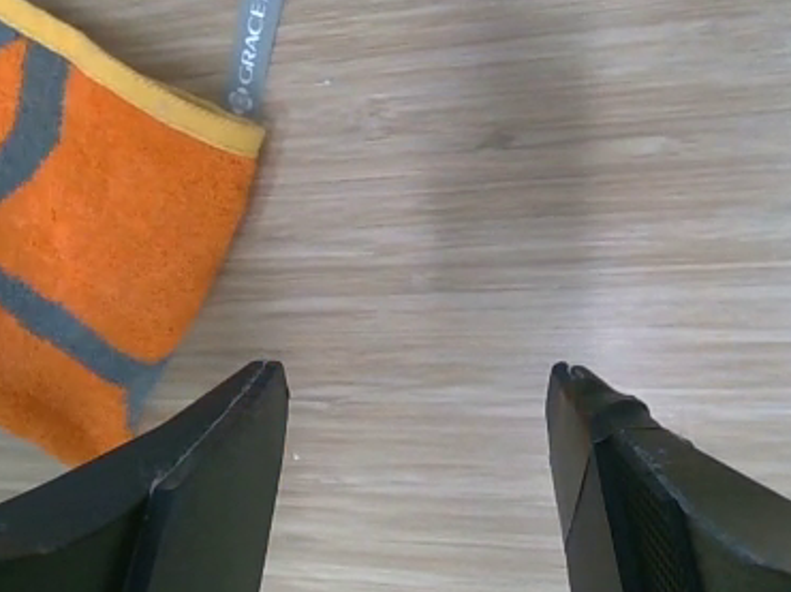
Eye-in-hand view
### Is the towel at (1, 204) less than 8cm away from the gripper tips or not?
No

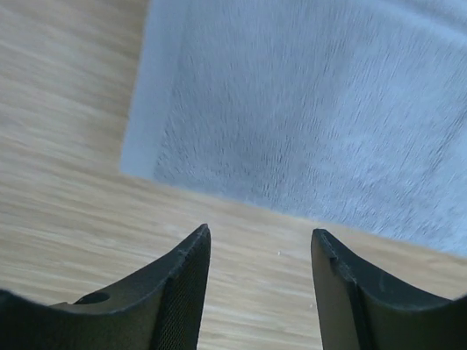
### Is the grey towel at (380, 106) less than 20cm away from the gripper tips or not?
Yes

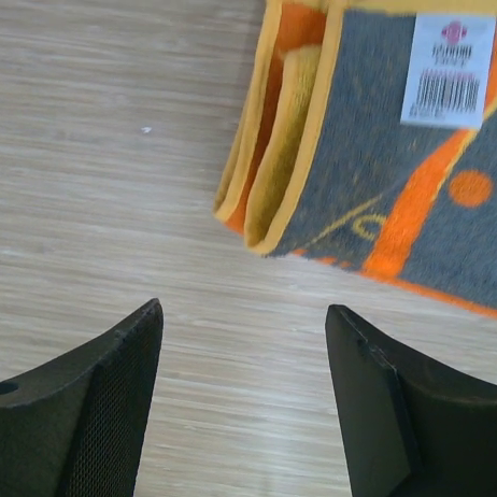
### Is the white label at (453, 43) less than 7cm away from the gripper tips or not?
No

